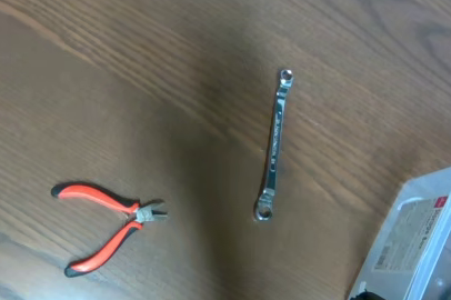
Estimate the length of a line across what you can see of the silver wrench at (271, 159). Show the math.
Physical size ~ 17.1 cm
Edges: (261, 220), (286, 69)
Size in pixels = sqrt((286 - 261)**2 + (220 - 69)**2) = 153 px
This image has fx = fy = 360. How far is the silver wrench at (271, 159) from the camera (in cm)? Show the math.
Distance from the camera = focal length * physical size / size in pixels = 360 * 17.1 / 153 = 40.2 cm
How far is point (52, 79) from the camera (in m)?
0.36
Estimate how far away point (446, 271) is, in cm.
38.4
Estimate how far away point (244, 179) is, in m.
0.37
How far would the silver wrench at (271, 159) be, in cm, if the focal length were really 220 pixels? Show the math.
Distance from the camera = focal length * physical size / size in pixels = 220 * 17.1 / 153 = 24.6 cm
